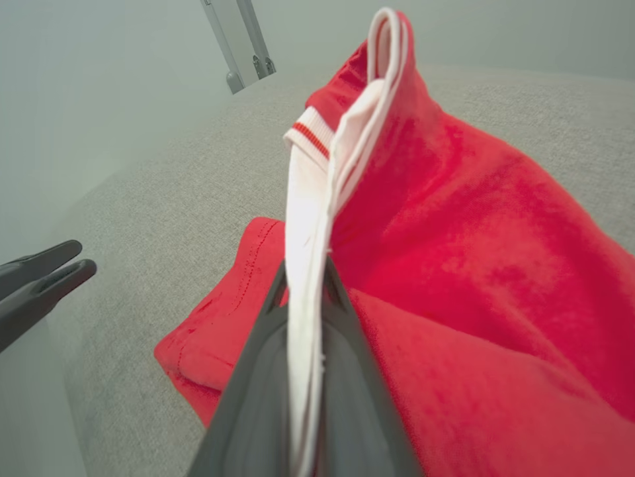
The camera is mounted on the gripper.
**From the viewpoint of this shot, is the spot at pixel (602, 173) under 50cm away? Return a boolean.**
True

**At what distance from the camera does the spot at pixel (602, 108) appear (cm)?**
25.0cm.

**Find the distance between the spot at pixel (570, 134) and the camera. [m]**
0.233m.

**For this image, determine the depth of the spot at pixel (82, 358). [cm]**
22.9cm.

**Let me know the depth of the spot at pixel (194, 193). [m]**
0.313m.

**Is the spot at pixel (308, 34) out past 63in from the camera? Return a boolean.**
False

